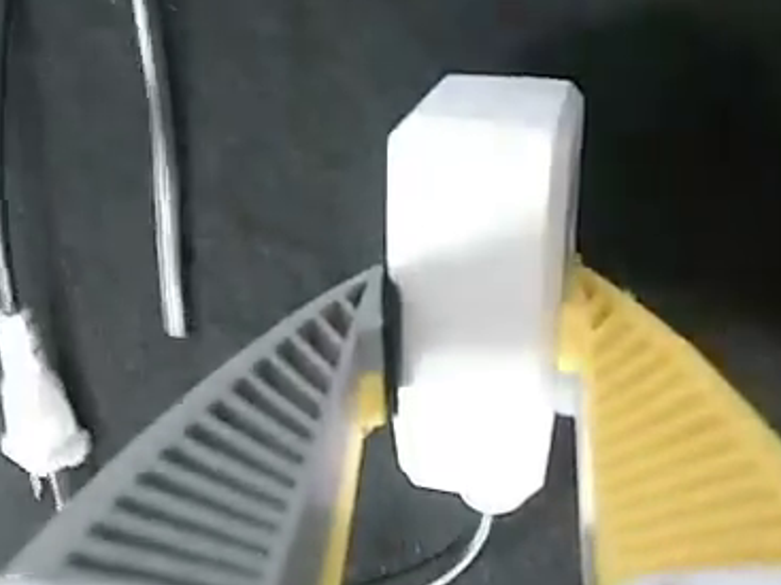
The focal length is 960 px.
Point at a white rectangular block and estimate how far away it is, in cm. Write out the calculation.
Position in the image: (484, 254)
Edges: (394, 287), (560, 299)
Span in the image = √((560 − 394)² + (299 − 287)²) = 166 px
Physical span ≈ 2.2 cm
Distance from the camera = focal length × physical span / span in the image = 960 × 2.2 / 166 = 12.7 cm
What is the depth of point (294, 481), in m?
0.095
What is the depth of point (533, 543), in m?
0.184
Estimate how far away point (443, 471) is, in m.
0.136
